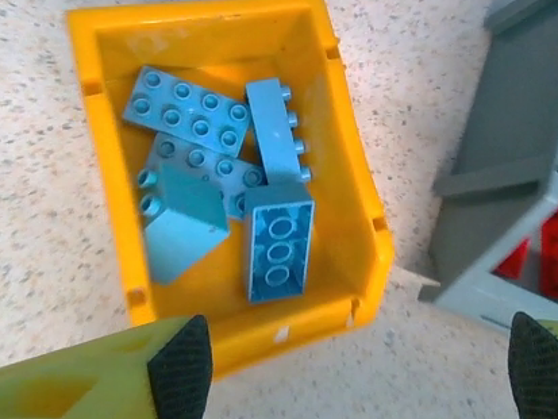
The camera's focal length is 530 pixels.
(1) The left gripper takes the yellow bin at (x=216, y=43) and the right gripper takes the small blue brick at (x=166, y=104), both held across their width. Which gripper is closed further, left arm or right arm?
Solution: right arm
(2) At the same range, which of the small blue brick at (x=166, y=104) or the yellow bin at (x=216, y=43) would return fewer points to a depth camera?
Solution: the small blue brick
